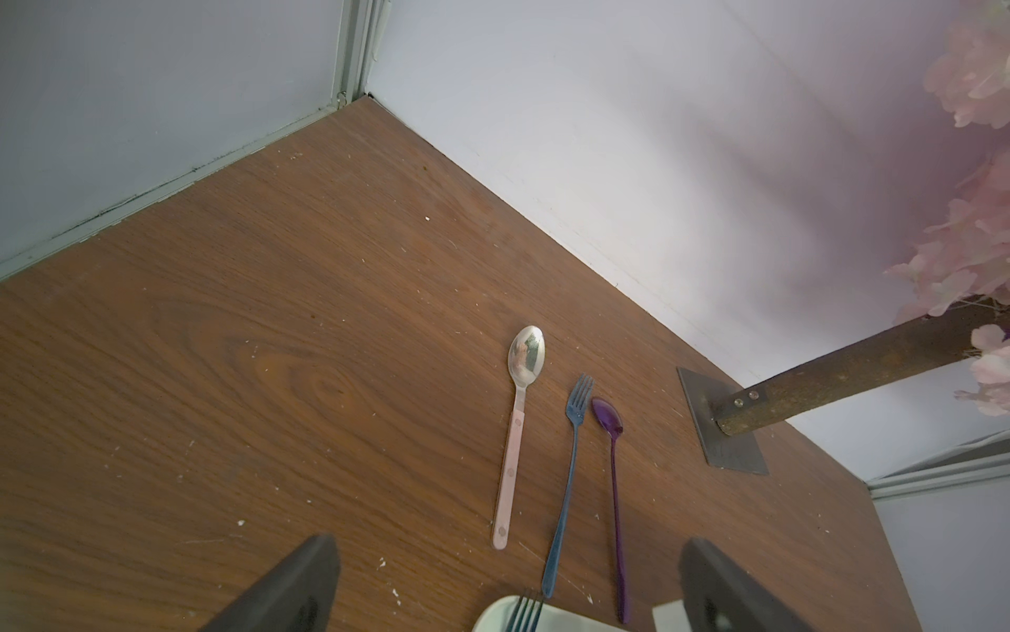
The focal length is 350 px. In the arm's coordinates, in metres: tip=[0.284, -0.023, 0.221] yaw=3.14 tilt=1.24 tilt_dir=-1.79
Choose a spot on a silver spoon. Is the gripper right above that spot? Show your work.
Silver spoon: pixel (527, 345)
Going straight down, the gripper lands at: (339, 619)
Error right in the image ≈ 0.124 m
Error up in the image ≈ 0.230 m
Image right, in the arm's axes = (cos(yaw), sin(yaw)) = (cos(3.14), sin(3.14)) = (-1.000, 0.002)
Image up, in the arm's axes = (-sin(yaw), cos(yaw)) = (-0.002, -1.000)
Move = error right × image right + error up × image up = 0.124 × (-1.000, 0.002) + 0.230 × (-0.002, -1.000) = (-0.124, -0.230) m
New position = tip + move = (0.284, -0.023) + (-0.124, -0.230) = (0.160, -0.253) m
Distance to move = √((-0.124)² + (-0.230)²) = 0.261 m
Lined up (within 0.02 m)? 0.261 ≥ 0.02, so no
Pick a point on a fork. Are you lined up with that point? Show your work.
Fork: pixel (584, 387)
Going straight down, the gripper lands at: (339, 619)
Error right in the image ≈ 0.220 m
Error up in the image ≈ 0.223 m
Image right, in the arm's axes = (cos(yaw), sin(yaw)) = (cos(3.14), sin(3.14)) = (-1.000, 0.002)
Image up, in the arm's axes = (-sin(yaw), cos(yaw)) = (-0.002, -1.000)
Move = error right × image right + error up × image up = 0.220 × (-1.000, 0.002) + 0.223 × (-0.002, -1.000) = (-0.220, -0.223) m
New position = tip + move = (0.284, -0.023) + (-0.220, -0.223) = (0.064, -0.246) m
Distance to move = √((-0.220)² + (-0.223)²) = 0.313 m
Lined up (within 0.02 m)? 0.313 ≥ 0.02, so no
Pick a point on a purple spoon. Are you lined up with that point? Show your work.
Purple spoon: pixel (605, 411)
Going straight down, the gripper lands at: (339, 619)
Error right in the image ≈ 0.242 m
Error up in the image ≈ 0.194 m
Image right, in the arm's axes = (cos(yaw), sin(yaw)) = (cos(3.14), sin(3.14)) = (-1.000, 0.002)
Image up, in the arm's axes = (-sin(yaw), cos(yaw)) = (-0.002, -1.000)
Move = error right × image right + error up × image up = 0.242 × (-1.000, 0.002) + 0.194 × (-0.002, -1.000) = (-0.242, -0.194) m
New position = tip + move = (0.284, -0.023) + (-0.242, -0.194) = (0.042, -0.217) m
Distance to move = √((-0.242)² + (-0.194)²) = 0.310 m
Lined up (within 0.02 m)? 0.310 ≥ 0.02, so no
